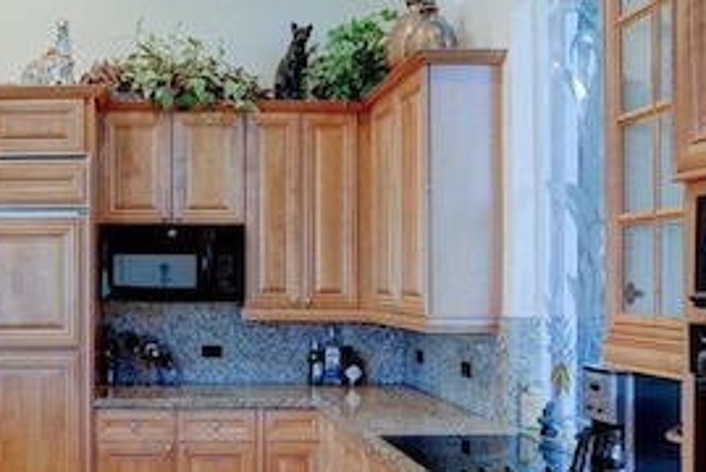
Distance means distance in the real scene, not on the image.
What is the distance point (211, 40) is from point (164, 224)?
1158 millimetres

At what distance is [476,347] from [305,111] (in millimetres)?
1483

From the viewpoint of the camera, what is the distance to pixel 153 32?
4.46 meters

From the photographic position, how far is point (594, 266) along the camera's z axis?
121 inches

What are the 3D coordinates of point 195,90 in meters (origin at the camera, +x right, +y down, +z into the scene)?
(-0.81, -0.75, 4.03)

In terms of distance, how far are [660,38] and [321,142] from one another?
8.05ft

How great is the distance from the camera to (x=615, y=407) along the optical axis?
219 centimetres

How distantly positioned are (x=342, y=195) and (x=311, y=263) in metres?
0.39

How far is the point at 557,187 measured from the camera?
333 cm

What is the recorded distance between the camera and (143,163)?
4053mm

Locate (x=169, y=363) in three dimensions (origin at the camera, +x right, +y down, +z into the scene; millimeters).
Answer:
(-1030, 714, 4336)

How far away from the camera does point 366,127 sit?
428 cm

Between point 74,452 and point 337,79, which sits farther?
point 337,79

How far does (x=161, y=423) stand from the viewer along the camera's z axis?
375 cm

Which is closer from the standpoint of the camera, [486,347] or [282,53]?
[486,347]

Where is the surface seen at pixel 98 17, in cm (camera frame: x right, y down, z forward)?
(-145, -126, 439)

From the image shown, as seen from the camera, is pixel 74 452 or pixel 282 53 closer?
pixel 74 452

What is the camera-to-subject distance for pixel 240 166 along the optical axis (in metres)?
4.16

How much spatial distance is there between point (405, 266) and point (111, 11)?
2.25 m

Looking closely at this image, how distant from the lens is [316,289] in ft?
13.8

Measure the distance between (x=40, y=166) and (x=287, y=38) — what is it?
66.0 inches
